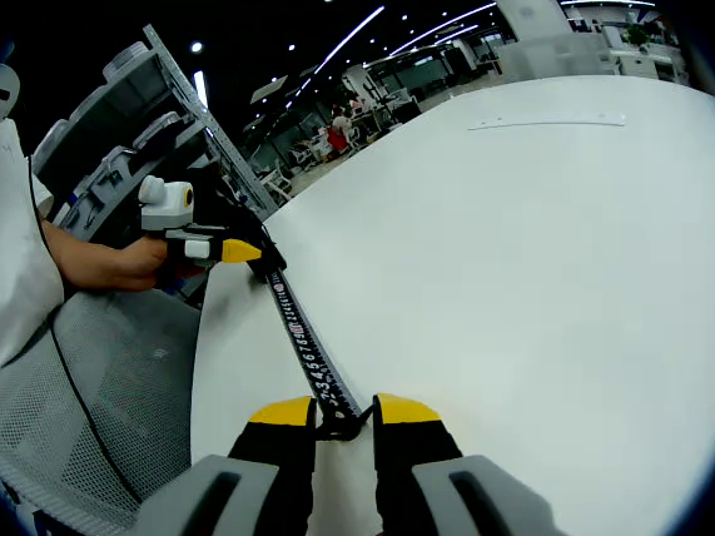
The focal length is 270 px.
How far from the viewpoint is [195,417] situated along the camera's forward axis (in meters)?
0.190

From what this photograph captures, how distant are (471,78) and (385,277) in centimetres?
656.5

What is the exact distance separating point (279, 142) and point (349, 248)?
612.8 cm

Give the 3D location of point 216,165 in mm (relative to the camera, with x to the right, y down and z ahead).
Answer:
(-707, -520, 1130)

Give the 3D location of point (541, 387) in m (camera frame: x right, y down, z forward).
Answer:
(0.082, 0.052, 0.087)

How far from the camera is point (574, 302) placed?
104 mm

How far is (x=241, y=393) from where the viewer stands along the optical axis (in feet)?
0.620

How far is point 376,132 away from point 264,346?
16.284 ft

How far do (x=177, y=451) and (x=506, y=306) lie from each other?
288 mm

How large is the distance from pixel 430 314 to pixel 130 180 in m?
1.244

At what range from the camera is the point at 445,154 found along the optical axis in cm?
36.7

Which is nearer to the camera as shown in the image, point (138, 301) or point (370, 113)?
point (138, 301)

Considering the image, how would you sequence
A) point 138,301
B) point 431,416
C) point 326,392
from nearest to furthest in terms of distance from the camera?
point 431,416 → point 326,392 → point 138,301

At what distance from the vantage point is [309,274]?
0.291 meters

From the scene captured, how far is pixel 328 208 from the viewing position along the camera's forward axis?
1.484 feet

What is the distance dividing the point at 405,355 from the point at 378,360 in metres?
0.017

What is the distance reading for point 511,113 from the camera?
1.258ft

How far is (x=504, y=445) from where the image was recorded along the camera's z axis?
0.256 feet

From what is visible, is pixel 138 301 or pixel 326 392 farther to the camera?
pixel 138 301

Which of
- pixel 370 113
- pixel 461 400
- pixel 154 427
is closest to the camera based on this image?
pixel 461 400

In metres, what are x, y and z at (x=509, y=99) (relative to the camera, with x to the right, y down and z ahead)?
(0.378, -0.415, 0.477)

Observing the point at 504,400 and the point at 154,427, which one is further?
the point at 154,427

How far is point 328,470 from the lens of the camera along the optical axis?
107 millimetres
